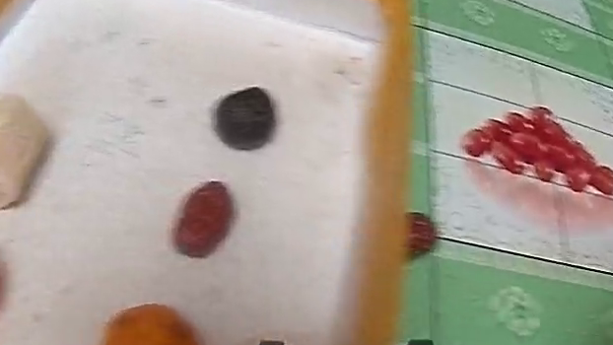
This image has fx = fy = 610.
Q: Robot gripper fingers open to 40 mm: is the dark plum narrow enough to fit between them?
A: yes
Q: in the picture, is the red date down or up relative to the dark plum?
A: down
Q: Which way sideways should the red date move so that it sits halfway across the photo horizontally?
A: right
